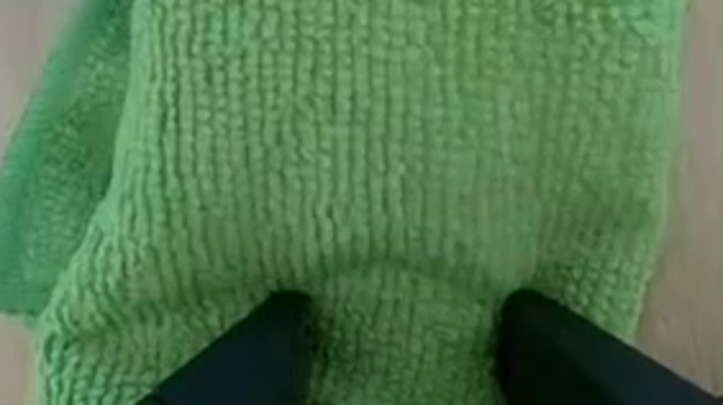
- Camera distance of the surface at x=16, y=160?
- 11 centimetres
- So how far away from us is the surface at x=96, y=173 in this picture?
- 11 centimetres
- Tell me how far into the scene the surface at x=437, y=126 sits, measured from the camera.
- 9 centimetres
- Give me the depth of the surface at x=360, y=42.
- 9 centimetres
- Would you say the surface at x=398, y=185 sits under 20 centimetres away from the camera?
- yes
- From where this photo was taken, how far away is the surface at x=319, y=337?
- 10 centimetres
